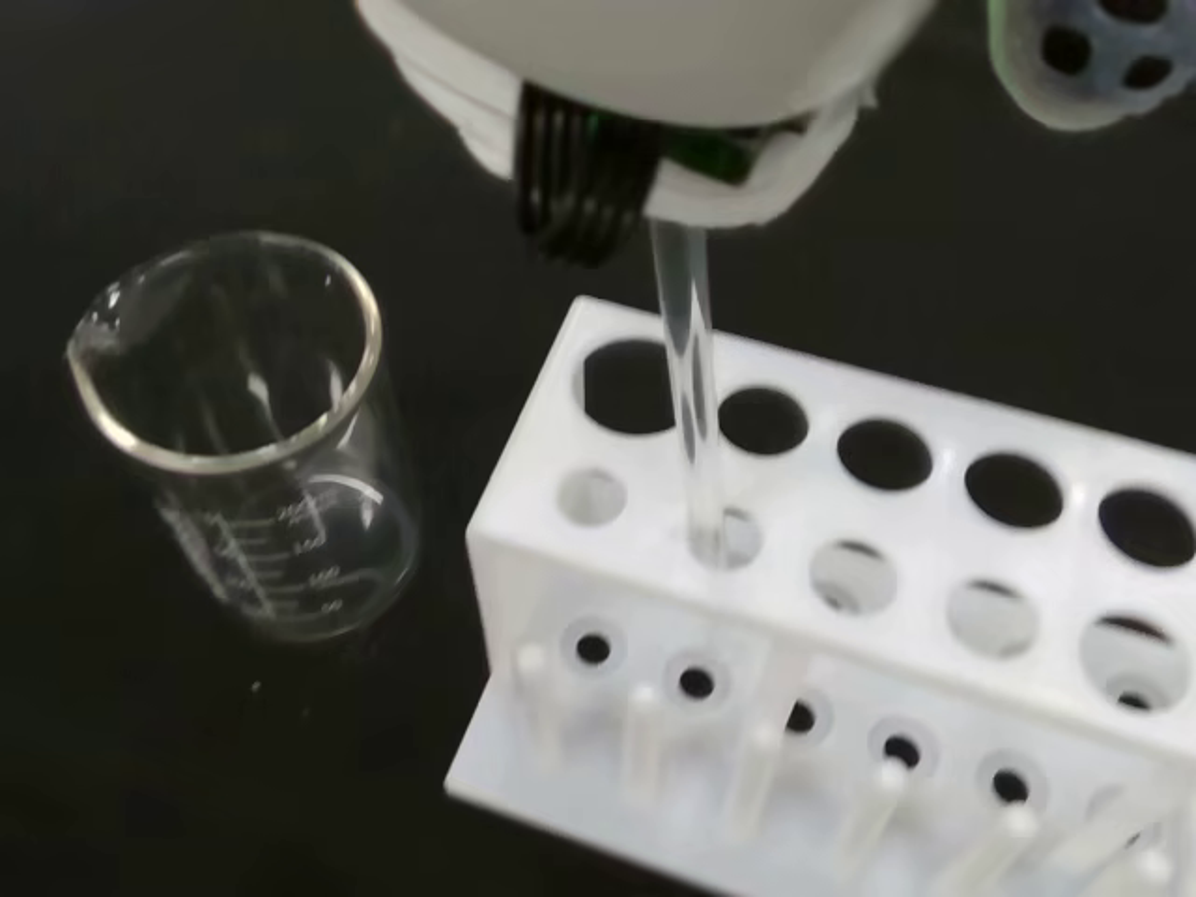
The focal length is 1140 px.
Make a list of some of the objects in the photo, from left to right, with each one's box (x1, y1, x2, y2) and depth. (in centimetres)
- clear glass beaker: [67, 234, 419, 641], 31.0 cm
- white test tube rack: [447, 299, 1196, 897], 23.1 cm

